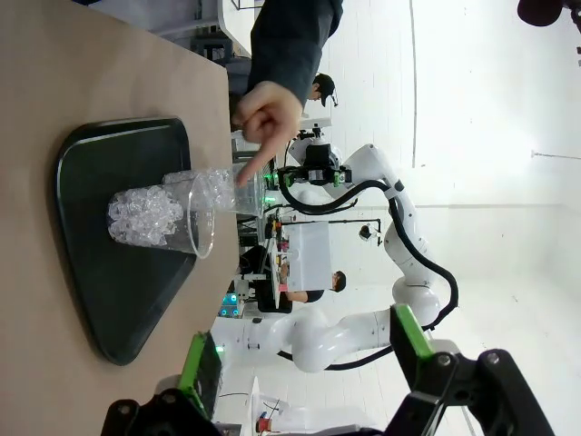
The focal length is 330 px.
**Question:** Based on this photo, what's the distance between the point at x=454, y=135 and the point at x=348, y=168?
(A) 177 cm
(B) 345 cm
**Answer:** (B) 345 cm

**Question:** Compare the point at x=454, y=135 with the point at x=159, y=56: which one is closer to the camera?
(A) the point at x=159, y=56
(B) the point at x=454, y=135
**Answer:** (A) the point at x=159, y=56

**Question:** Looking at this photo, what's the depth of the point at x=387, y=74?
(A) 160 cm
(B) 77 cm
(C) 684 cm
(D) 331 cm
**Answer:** (D) 331 cm

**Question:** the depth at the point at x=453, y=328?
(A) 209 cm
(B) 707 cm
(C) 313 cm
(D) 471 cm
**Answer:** (C) 313 cm

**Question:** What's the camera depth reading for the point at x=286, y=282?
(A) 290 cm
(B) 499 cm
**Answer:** (A) 290 cm

